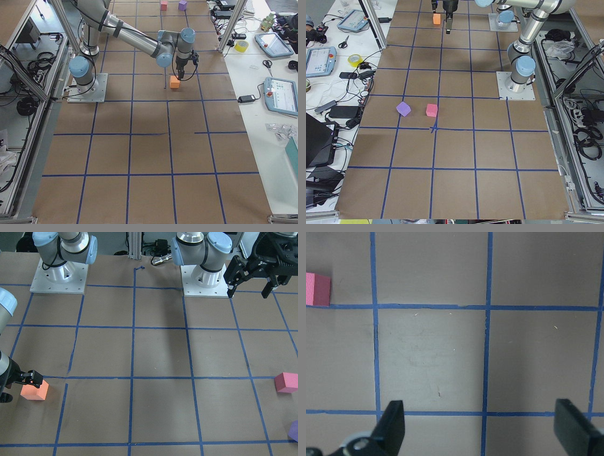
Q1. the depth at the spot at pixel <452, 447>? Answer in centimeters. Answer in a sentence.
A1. Along the camera's viewing axis, the spot at pixel <452, 447> is 58.2 centimetres out.

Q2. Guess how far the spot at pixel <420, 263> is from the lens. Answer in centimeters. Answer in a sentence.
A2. In this image, the depth of the spot at pixel <420, 263> is roughly 51.9 centimetres.

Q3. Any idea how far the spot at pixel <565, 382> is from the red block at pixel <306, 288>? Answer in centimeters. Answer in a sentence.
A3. The estimated distance from the red block at pixel <306, 288> to the spot at pixel <565, 382> is 56.3 centimetres.

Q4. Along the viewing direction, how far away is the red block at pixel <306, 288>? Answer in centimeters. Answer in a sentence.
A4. The red block at pixel <306, 288> is at a depth of 47.1 centimetres.

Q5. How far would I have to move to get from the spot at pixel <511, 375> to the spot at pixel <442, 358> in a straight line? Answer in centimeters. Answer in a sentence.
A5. The direct distance between the spot at pixel <511, 375> and the spot at pixel <442, 358> works out to 15.7 centimetres.

